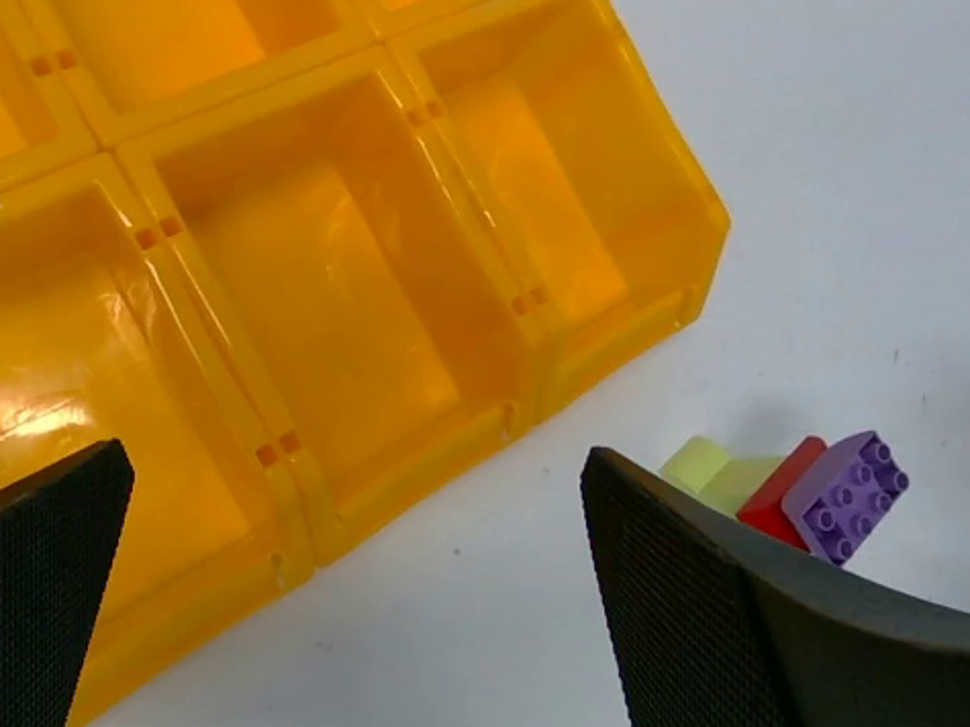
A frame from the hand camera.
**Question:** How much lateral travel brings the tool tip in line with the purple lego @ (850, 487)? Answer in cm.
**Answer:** 21.1 cm to the right

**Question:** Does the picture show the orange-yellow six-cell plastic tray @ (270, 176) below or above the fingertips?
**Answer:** above

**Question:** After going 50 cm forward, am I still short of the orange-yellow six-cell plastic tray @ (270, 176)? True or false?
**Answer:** false

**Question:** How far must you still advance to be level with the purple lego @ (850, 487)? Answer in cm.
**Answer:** 10.3 cm

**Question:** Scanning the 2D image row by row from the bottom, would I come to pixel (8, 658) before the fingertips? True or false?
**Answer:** true

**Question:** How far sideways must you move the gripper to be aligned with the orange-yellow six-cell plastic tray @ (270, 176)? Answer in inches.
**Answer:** 2.0 in to the left

